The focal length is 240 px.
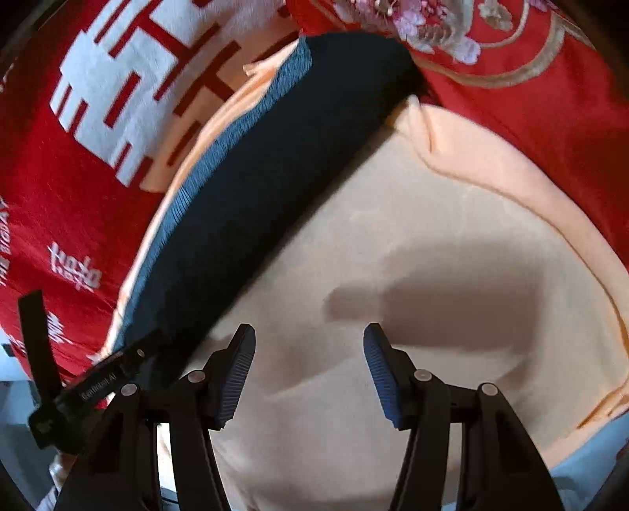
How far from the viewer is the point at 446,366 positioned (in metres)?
0.12

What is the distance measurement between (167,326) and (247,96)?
11.74 inches

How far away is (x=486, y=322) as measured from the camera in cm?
10.9

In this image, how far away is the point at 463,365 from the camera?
11.3 centimetres

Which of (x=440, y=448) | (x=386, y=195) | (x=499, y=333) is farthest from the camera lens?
(x=386, y=195)

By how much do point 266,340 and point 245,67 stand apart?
0.34 m

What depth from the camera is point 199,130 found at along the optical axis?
289 mm

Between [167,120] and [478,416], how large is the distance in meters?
0.40

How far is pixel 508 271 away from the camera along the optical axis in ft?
0.34

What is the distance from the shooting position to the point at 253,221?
0.18m

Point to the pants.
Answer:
[267, 188]

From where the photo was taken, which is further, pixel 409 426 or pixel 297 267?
pixel 297 267

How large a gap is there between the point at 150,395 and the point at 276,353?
125mm

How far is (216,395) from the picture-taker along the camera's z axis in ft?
0.23

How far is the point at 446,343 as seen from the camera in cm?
12.1

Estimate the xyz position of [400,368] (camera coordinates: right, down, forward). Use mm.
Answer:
(34, 39, 82)

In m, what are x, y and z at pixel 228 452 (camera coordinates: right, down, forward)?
(-0.093, 0.214, 0.206)

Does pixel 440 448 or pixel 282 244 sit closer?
pixel 440 448
